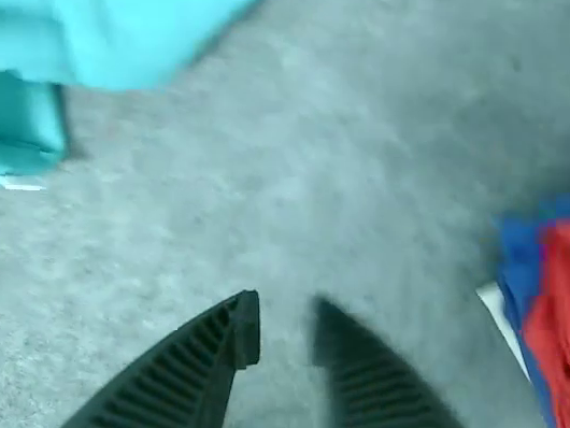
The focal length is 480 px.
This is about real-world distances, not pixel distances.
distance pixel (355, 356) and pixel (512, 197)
Around 150 mm.
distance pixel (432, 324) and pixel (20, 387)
Around 207 mm.
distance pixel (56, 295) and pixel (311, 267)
Around 121 mm.
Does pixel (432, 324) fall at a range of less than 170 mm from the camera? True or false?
False.
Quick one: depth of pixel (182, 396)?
Around 92 mm.
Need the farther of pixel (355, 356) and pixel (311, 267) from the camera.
Pixel (311, 267).
